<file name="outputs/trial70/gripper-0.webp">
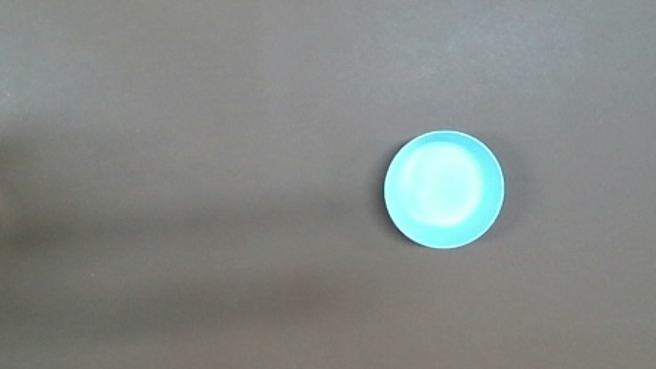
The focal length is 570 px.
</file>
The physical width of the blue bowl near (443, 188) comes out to 0.123 m.
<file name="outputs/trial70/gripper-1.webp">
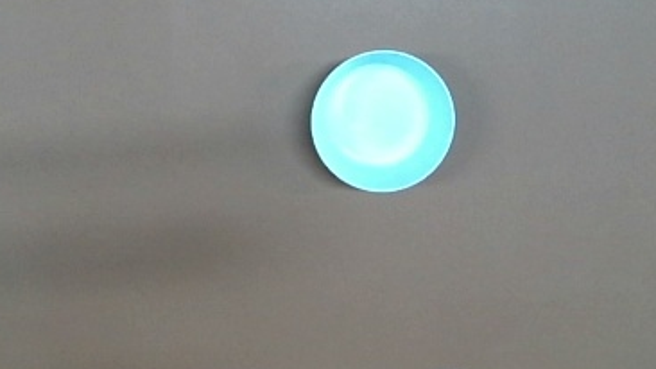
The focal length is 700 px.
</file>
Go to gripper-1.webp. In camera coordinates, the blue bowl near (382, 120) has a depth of 0.618 m.
